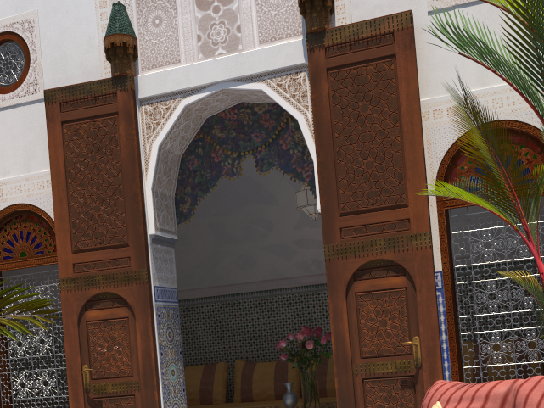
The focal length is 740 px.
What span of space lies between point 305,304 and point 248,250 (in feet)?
2.43

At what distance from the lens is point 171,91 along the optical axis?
4.52m

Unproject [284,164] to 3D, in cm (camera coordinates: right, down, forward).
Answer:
(8, -23, 451)

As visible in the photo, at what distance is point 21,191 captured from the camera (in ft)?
15.9

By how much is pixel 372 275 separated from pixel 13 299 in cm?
183

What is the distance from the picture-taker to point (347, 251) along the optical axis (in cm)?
391

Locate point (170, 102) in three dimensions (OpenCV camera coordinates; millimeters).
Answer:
(-582, -571, 4529)

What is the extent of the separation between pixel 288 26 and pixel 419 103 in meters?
0.89

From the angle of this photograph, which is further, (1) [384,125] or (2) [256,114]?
(2) [256,114]

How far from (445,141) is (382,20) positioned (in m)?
0.70

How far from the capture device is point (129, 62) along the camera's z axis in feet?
15.1

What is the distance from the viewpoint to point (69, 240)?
4.54 meters

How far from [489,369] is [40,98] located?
367 cm

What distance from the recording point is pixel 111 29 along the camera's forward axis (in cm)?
462

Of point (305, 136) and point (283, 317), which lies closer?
point (305, 136)

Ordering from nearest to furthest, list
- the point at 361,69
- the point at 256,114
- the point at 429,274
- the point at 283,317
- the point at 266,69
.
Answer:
the point at 429,274
the point at 361,69
the point at 266,69
the point at 256,114
the point at 283,317

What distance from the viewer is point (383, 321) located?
3.79 meters

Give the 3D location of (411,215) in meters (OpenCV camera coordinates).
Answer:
(0.71, 0.06, 3.81)

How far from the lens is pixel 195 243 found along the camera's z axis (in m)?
6.96

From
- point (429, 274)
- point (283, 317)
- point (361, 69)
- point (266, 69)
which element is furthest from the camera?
point (283, 317)

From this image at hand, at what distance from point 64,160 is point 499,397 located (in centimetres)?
305

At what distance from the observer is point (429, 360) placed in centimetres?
366

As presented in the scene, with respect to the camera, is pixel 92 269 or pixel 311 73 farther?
pixel 92 269
